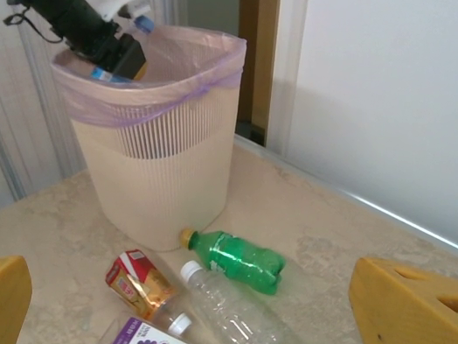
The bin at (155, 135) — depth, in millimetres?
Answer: 437
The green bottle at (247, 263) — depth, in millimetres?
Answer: 493
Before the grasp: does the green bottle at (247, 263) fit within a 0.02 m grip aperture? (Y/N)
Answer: N
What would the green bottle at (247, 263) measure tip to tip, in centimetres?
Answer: 16.3
